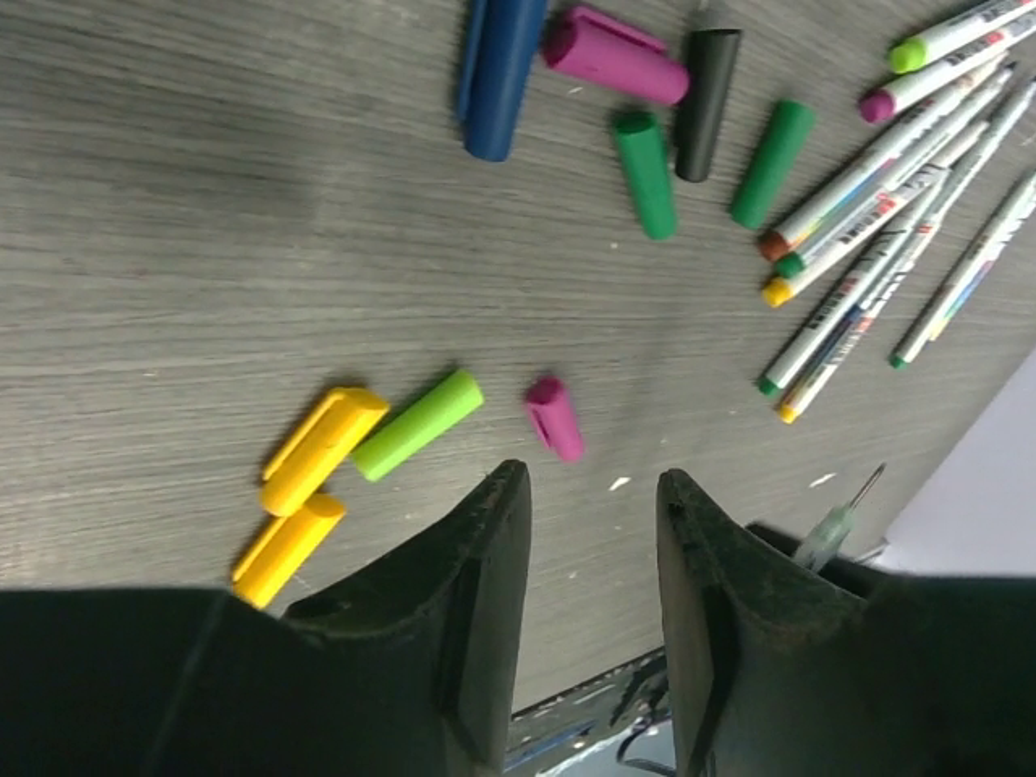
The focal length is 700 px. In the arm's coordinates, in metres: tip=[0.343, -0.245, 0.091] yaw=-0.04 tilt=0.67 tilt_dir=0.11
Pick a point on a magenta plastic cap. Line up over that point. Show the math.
Magenta plastic cap: at (547, 397)
Spot straight below the gripper: (429, 311)
Offset right in the picture ≈ 0.032 m
Offset up in the picture ≈ -0.048 m
Picture right, in the arm's axes = (cos(yaw), sin(yaw)) = (cos(-0.04), sin(-0.04)) = (0.999, -0.040)
Picture up, in the arm's axes = (-sin(yaw), cos(yaw)) = (0.040, 0.999)
Move = offset right × picture right + offset up × picture up = 0.032 × (0.999, -0.040) + (-0.048) × (0.040, 0.999) = (0.030, -0.049) m
Target = tip + move = (0.343, -0.245) + (0.030, -0.049) = (0.373, -0.294) m
Distance to move = √(0.030² + (-0.049)²) = 0.057 m
Lined up to begin with (within 0.02 m)? 0.057 ≥ 0.02, so no
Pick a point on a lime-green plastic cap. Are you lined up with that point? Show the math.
Lime-green plastic cap: at (452, 400)
Spot straight below the gripper: (429, 311)
Offset right in the picture ≈ -0.002 m
Offset up in the picture ≈ -0.027 m
Picture right, in the arm's axes = (cos(yaw), sin(yaw)) = (cos(-0.04), sin(-0.04)) = (0.999, -0.040)
Picture up, in the arm's axes = (-sin(yaw), cos(yaw)) = (0.040, 0.999)
Move = offset right × picture right + offset up × picture up = -0.002 × (0.999, -0.040) + (-0.027) × (0.040, 0.999) = (-0.003, -0.027) m
Target = tip + move = (0.343, -0.245) + (-0.003, -0.027) = (0.340, -0.272) m
Distance to move = √((-0.003)² + (-0.027)²) = 0.027 m
Lined up (within 0.02 m)? 0.027 ≥ 0.02, so no
